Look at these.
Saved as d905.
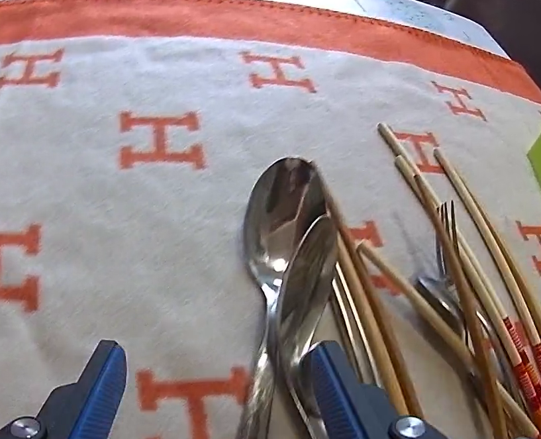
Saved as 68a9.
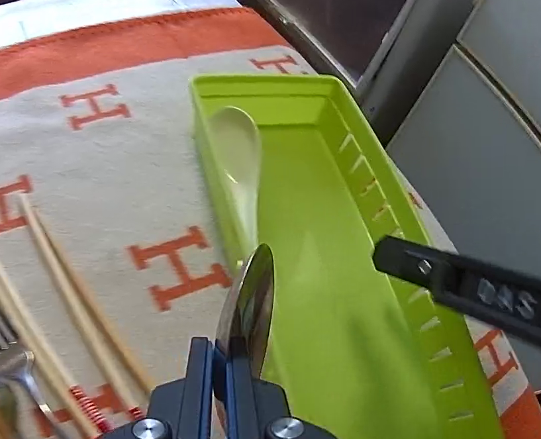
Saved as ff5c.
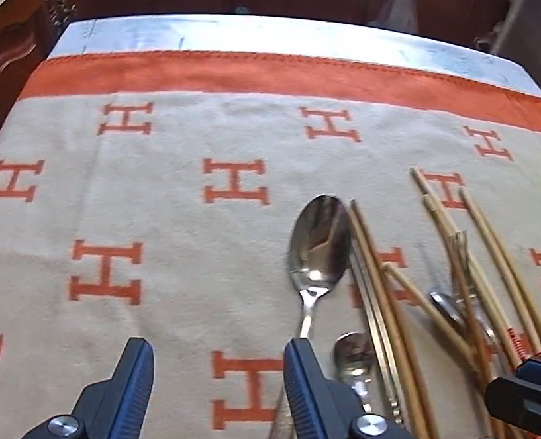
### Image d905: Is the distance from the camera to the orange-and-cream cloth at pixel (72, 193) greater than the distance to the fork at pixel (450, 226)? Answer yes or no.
no

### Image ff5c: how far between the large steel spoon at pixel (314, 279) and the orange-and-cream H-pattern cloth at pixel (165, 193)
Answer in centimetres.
12.0cm

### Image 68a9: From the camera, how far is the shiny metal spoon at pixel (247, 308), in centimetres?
12.6cm

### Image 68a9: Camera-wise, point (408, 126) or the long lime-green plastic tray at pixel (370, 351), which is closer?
the long lime-green plastic tray at pixel (370, 351)

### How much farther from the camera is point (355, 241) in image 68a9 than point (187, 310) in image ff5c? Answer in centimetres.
4.8cm

